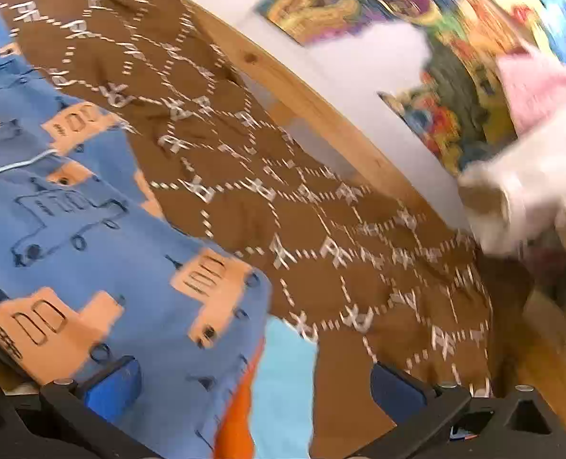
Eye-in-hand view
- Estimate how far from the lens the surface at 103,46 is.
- 34.6 centimeters
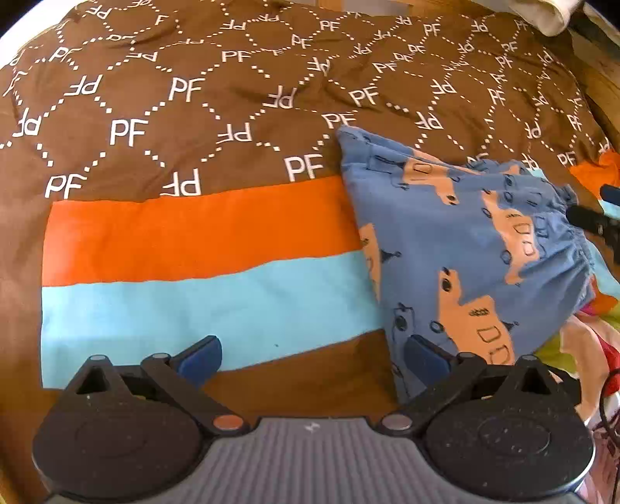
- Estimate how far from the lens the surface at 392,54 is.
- 33.9 centimeters
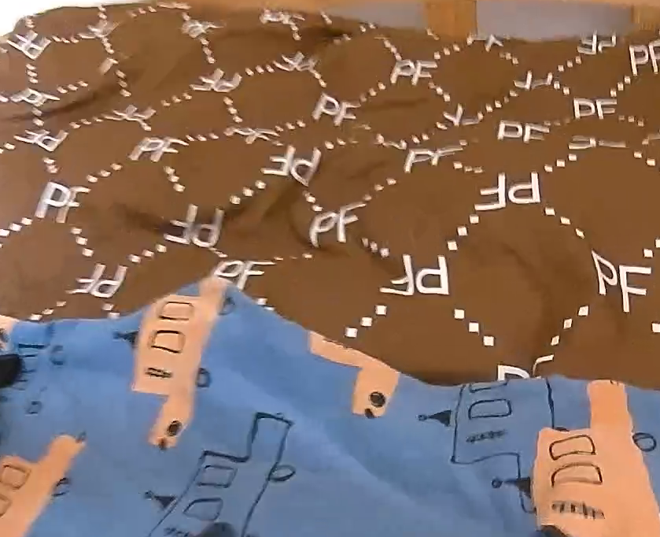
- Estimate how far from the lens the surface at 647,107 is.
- 39.8 centimeters
